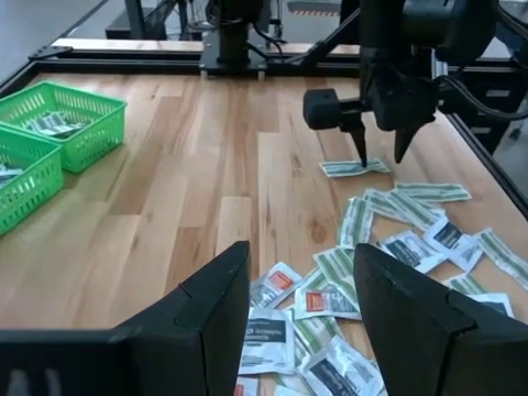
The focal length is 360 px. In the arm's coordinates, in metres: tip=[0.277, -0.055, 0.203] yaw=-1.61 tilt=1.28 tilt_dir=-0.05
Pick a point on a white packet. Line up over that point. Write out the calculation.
White packet: at (267, 350)
Going straight down, the gripper lands: below the picture
Error right in the picture ~ -0.008 m
Error up in the picture ~ 0.085 m
Picture right, in the arm's axes = (cos(yaw), sin(yaw)) = (cos(-1.61), sin(-1.61)) = (-0.039, -0.999)
Picture up, in the arm's axes = (-sin(yaw), cos(yaw)) = (0.999, -0.039)
Move = error right * picture right + error up * picture up = -0.008 * (-0.039, -0.999) + 0.085 * (0.999, -0.039) = (0.085, 0.005) m
Goal = tip + move = (0.277, -0.055) + (0.085, 0.005) = (0.362, -0.050) m
Length of the move = sqrt(0.085**2 + 0.005**2) = 0.085 m
Lined up before moving (within 0.02 m)? 0.085 >= 0.02, so no
